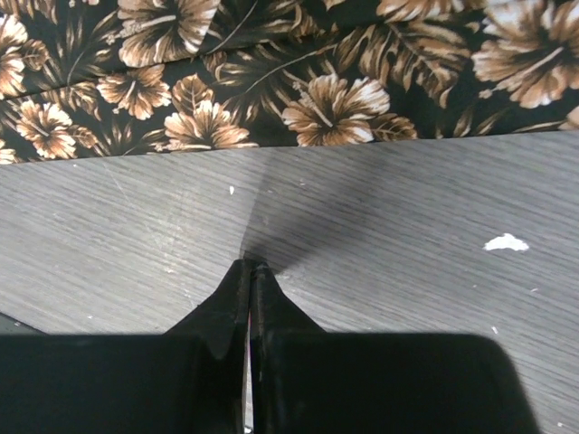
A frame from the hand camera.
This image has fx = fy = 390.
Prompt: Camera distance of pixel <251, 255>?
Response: Somewhere near 14.5 centimetres.

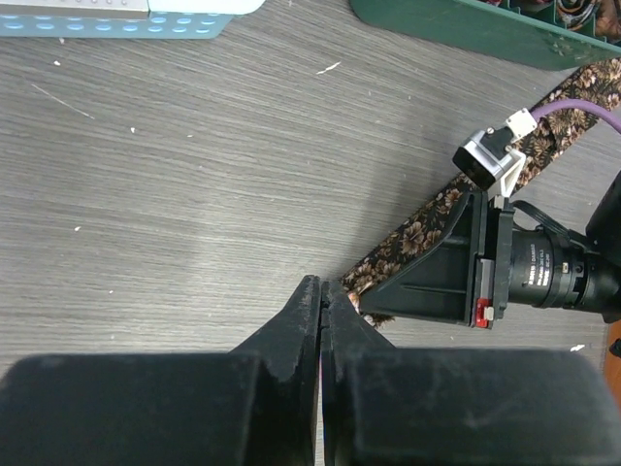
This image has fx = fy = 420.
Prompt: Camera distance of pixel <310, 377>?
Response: Somewhere near 7.6 centimetres.

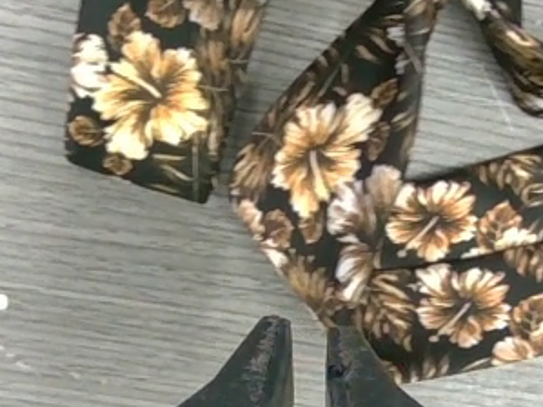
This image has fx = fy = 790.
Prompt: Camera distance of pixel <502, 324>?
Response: Somewhere near 20.7 centimetres.

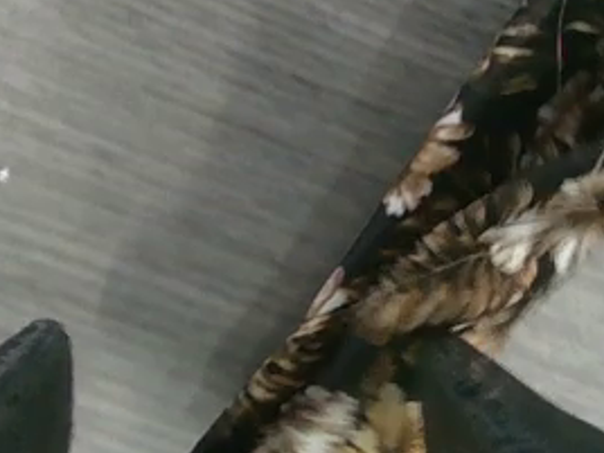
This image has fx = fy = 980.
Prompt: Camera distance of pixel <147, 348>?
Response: Somewhere near 16.5 centimetres.

